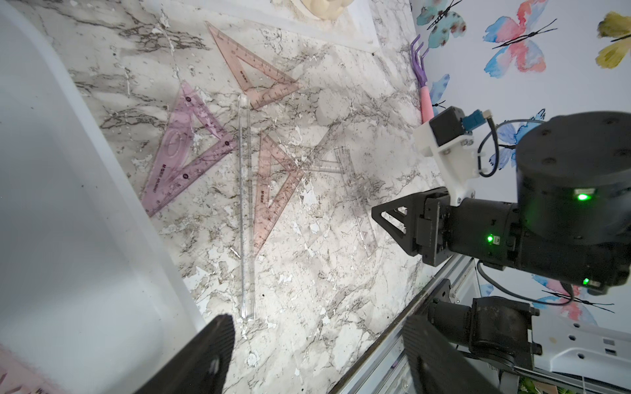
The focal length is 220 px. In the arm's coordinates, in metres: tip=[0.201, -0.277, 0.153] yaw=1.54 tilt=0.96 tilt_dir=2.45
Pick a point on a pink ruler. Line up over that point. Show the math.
Pink ruler: pixel (172, 177)
Going straight down, the gripper lands at: (214, 290)
Error right in the image ~ -0.044 m
Error up in the image ~ 0.090 m
Image right, in the arm's axes = (cos(yaw), sin(yaw)) = (cos(1.54), sin(1.54)) = (0.031, 1.000)
Image up, in the arm's axes = (-sin(yaw), cos(yaw)) = (-1.000, 0.031)
Move = error right * image right + error up * image up = -0.044 * (0.031, 1.000) + 0.090 * (-1.000, 0.031) = (-0.091, -0.041) m
Goal = tip + move = (0.201, -0.277) + (-0.091, -0.041) = (0.110, -0.318) m
Length of the move = sqrt((-0.091)**2 + (-0.041)**2) = 0.100 m
Lined up to begin with (within 0.02 m)? 0.100 >= 0.02, so no
